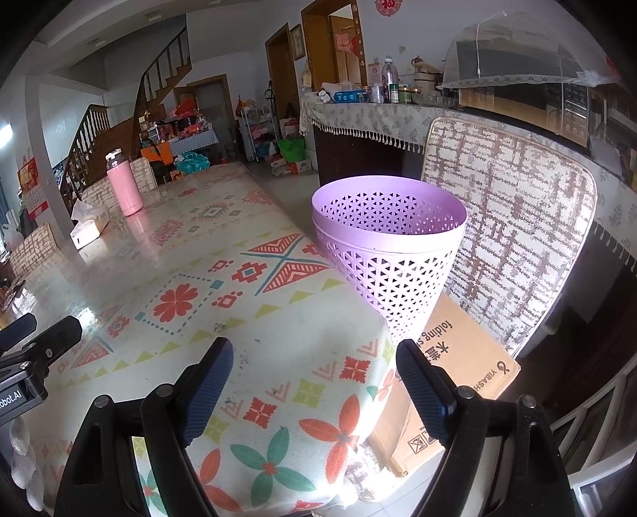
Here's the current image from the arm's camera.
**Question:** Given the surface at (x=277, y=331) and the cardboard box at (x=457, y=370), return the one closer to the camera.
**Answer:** The surface at (x=277, y=331).

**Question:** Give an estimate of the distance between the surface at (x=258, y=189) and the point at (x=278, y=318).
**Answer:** Roughly 326 mm.

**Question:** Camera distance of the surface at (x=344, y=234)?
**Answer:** Roughly 249 mm.

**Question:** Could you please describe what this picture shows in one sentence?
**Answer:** A robot's grippers reach over a dining table with a patterned cover, with a perforated plastic basket, a cardboard box and a patterned chair nearby, and a staircase in the background.

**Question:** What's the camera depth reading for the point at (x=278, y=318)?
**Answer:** Roughly 196 mm.

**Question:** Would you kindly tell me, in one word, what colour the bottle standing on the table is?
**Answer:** Pink

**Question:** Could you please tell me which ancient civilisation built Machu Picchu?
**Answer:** The Inca

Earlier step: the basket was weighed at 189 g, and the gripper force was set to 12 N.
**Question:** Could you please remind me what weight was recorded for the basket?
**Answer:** 189 g

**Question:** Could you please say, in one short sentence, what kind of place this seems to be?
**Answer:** It looks like the inside of a home, with a dining area.

